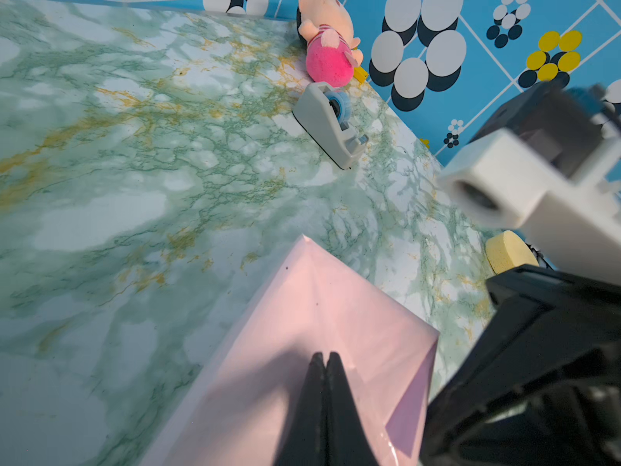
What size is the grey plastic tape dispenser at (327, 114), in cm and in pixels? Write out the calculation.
Real size ≈ 11.4 cm
Edge pixels: (305, 89), (362, 152)
Size in the image = √((362 - 305)² + (152 - 89)²) = 85 px
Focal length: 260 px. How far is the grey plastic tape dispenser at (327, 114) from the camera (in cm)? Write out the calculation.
Depth = focal length · real size / size in the image = 260 · 11.4 / 85 = 34.9 cm
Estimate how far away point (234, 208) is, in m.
0.26
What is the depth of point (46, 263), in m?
0.17
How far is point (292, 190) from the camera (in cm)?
31.3
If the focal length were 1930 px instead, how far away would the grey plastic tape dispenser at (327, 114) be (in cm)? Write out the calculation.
Depth = focal length · real size / size in the image = 1930 · 11.4 / 85 = 258.8 cm
